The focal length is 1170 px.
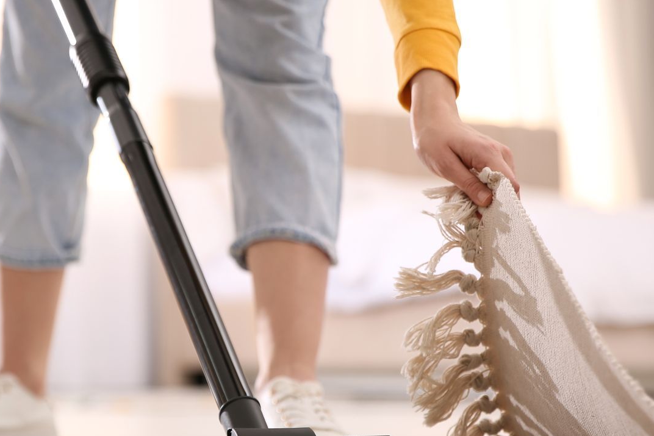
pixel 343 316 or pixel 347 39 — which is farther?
pixel 347 39

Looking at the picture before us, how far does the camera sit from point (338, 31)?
15.5 feet

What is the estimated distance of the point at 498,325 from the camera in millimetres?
816

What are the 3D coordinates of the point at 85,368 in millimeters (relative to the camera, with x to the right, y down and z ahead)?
(-835, 521, 3980)

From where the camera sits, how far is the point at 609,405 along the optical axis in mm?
678

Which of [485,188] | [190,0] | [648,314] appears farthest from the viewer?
[190,0]

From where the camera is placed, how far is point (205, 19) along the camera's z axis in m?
4.38

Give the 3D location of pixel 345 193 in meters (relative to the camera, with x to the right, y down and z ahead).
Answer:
(0.06, -0.08, 3.72)

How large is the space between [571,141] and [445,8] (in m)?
4.62

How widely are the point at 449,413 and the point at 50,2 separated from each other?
689mm

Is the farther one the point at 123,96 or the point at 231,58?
the point at 231,58

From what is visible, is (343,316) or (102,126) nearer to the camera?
(343,316)

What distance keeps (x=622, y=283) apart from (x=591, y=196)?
267 cm

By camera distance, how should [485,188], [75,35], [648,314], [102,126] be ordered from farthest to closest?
1. [102,126]
2. [648,314]
3. [75,35]
4. [485,188]

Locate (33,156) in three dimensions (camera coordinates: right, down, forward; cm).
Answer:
(-32, -7, 127)

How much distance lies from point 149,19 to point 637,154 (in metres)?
2.44

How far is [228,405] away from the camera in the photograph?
767 mm

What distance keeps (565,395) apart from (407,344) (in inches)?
5.5

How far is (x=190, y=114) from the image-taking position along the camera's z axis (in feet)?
13.6

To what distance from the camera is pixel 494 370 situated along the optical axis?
84cm

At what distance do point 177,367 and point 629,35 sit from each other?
2.92 meters

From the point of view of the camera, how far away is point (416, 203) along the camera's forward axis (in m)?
3.40

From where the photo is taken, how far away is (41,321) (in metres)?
1.26
